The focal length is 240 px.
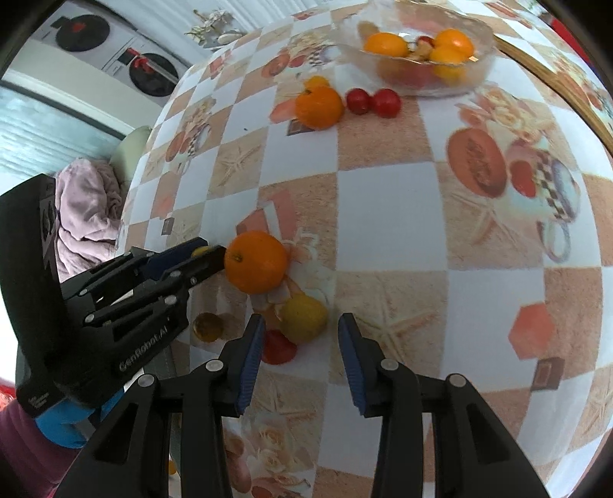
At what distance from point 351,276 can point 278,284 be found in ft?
0.157

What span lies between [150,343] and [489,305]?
0.549 ft

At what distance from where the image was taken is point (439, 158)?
115 millimetres

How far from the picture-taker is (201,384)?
2.46 inches

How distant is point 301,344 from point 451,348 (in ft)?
0.282

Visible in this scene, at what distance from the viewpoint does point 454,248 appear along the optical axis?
105mm

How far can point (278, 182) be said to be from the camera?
0.166 meters

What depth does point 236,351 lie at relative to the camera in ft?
0.270

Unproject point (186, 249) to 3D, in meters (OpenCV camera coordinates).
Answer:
(-0.088, -0.009, 0.168)

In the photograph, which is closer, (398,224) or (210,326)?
(398,224)

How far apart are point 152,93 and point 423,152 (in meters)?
2.105

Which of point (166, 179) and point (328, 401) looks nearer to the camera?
point (328, 401)

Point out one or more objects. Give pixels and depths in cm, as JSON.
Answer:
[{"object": "brownish small fruit", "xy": [207, 326], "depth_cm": 15.5}, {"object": "red tomato", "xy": [277, 346], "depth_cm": 12.9}, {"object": "bigger yellow fruit", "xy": [304, 318], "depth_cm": 11.3}, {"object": "large orange", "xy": [255, 266], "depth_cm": 13.1}]

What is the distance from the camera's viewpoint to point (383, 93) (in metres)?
0.120

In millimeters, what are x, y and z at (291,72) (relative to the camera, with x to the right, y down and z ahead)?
(-10, -201, 192)

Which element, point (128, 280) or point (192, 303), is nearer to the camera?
point (128, 280)

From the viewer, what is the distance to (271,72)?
8.17 inches

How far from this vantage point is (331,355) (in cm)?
12.6
